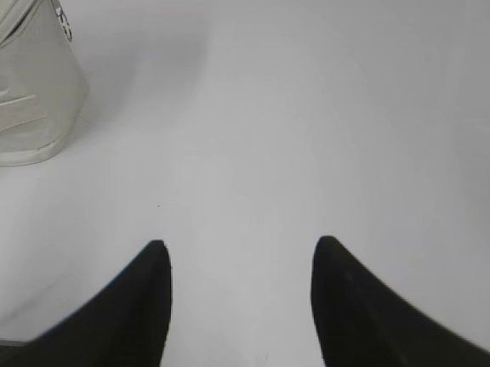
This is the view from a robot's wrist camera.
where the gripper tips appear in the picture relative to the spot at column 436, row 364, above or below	above
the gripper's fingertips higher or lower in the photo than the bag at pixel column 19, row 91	lower
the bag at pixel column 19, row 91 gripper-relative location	left 7.0 inches, then up 0.1 inches, then forward 9.9 inches
